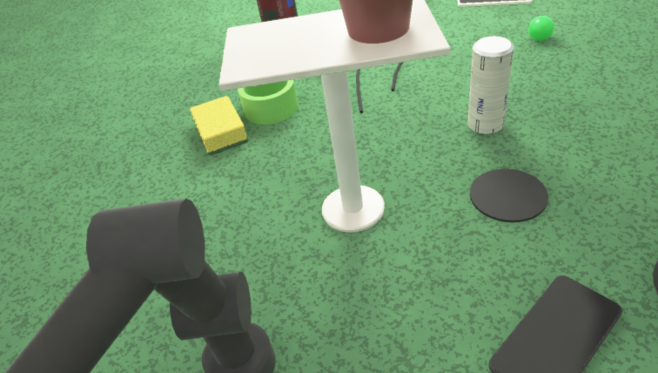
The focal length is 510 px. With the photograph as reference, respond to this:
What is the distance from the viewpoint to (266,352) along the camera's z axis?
0.500 meters

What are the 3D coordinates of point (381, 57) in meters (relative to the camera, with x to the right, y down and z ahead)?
(0.048, -0.119, 0.466)

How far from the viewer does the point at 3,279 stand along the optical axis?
668 millimetres

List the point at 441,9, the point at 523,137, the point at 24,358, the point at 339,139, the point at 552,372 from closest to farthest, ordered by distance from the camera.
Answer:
the point at 24,358 → the point at 552,372 → the point at 339,139 → the point at 523,137 → the point at 441,9

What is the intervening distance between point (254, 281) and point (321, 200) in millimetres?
152

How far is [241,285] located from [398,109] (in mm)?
478

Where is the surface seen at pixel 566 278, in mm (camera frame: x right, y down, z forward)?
(257, 100, 545)

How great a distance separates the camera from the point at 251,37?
531mm

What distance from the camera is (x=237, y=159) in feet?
2.598

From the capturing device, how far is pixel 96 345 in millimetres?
312

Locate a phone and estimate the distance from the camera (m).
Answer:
[555,341], 0.495 m

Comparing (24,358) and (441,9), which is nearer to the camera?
(24,358)

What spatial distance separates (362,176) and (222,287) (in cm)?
34.6

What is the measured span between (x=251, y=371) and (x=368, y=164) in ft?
1.171

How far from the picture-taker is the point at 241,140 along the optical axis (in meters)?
0.813

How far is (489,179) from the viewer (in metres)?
0.678

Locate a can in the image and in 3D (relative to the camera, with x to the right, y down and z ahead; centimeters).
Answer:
(489, 84), at (21.9, -14.0, 69.3)

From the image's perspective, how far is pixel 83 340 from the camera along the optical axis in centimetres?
30.6

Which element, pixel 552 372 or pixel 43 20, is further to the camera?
pixel 43 20
